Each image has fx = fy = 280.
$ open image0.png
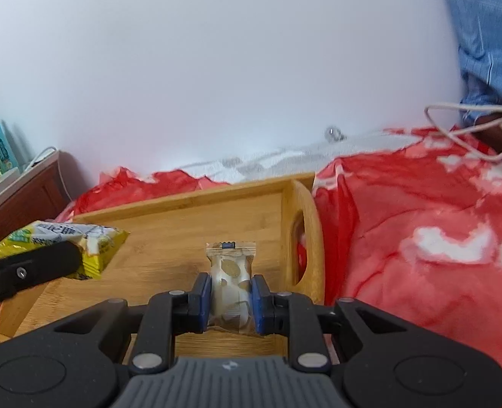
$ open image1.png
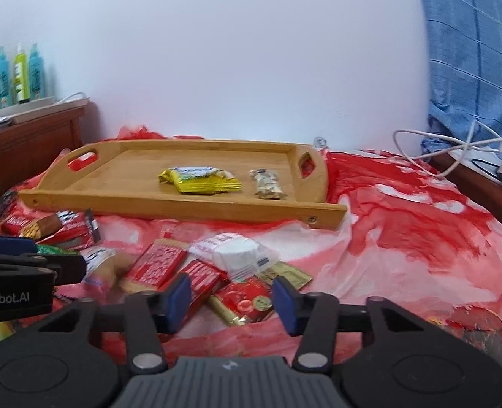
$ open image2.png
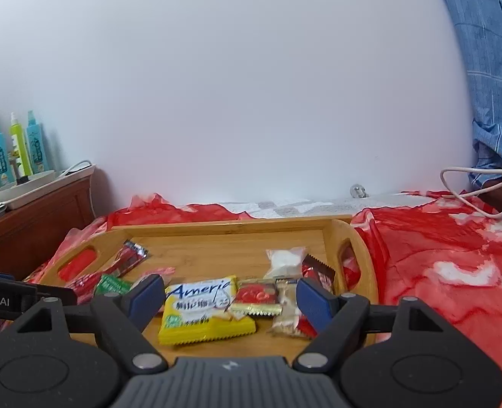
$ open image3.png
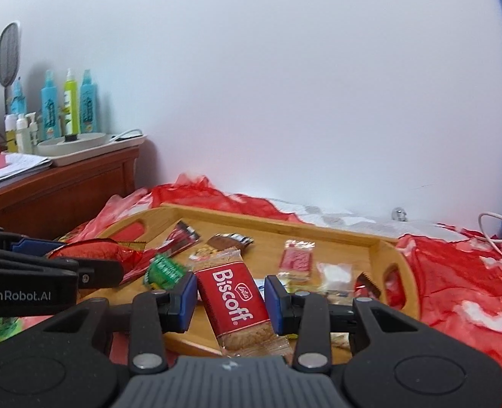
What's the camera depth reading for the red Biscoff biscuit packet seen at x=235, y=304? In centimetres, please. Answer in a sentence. Looking through the camera, the red Biscoff biscuit packet seen at x=235, y=304 is about 13.0 cm away.
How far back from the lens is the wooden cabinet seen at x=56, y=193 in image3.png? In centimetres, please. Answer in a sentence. The wooden cabinet seen at x=56, y=193 in image3.png sits 44.0 cm from the camera.
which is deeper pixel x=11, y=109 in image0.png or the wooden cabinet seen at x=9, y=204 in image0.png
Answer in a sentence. Comparing how far pixel x=11, y=109 in image0.png and the wooden cabinet seen at x=9, y=204 in image0.png are from the camera, the farther is pixel x=11, y=109 in image0.png.
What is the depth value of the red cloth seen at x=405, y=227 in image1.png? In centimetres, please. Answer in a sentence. The camera depth at the red cloth seen at x=405, y=227 in image1.png is 28.0 cm.
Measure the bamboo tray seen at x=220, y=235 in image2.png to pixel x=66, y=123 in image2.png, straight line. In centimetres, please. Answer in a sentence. The straight-line distance between the bamboo tray seen at x=220, y=235 in image2.png and pixel x=66, y=123 in image2.png is 60.8 cm.
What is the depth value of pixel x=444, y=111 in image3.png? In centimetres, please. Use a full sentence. The distance between the camera and pixel x=444, y=111 in image3.png comes out to 49.5 cm.
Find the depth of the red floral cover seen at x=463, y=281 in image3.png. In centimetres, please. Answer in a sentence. The estimated depth of the red floral cover seen at x=463, y=281 in image3.png from the camera is 31.3 cm.
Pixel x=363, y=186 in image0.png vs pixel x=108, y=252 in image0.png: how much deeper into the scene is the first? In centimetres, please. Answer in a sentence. The range offset of pixel x=363, y=186 in image0.png beyond pixel x=108, y=252 in image0.png is 17.0 cm.
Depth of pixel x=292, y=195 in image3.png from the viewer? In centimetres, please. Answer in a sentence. In camera coordinates, pixel x=292, y=195 in image3.png has a depth of 66.4 cm.
